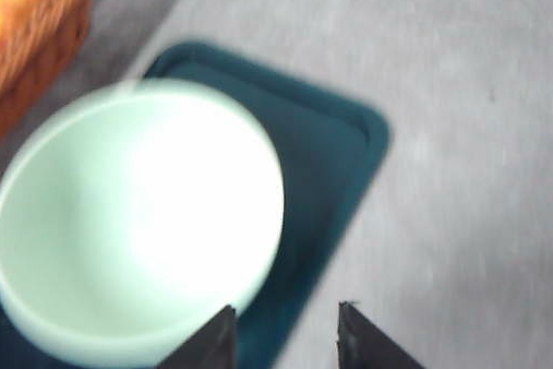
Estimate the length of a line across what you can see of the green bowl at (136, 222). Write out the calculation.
Physical span ~ 13.1 cm
Edges: (1, 302), (269, 138)
Span in the image = sqrt((269 - 1)**2 + (302 - 138)**2) = 314 px
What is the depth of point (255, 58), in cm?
32.1
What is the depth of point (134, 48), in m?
0.330
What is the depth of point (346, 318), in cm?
11.5
